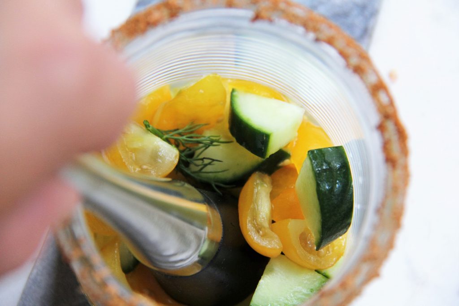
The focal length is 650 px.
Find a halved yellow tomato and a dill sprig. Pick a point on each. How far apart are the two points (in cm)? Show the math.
Halved yellow tomato: pixel (258, 216), depth ≈ 19.1 cm
Dill sprig: pixel (192, 150), depth ≈ 20.0 cm
Gap in the image plane ≈ 2.8 cm
Depth gap = 20.0 - 19.1 = 0.9 cm
Total distance = √(gap in the image plane² + depth gap²) = √(2.8² + 0.9²) = 2.9 cm
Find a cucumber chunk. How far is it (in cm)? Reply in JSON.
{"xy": [326, 193], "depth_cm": 17.9}
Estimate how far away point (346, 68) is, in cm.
18.3
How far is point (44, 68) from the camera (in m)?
0.11
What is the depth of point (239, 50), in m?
0.20
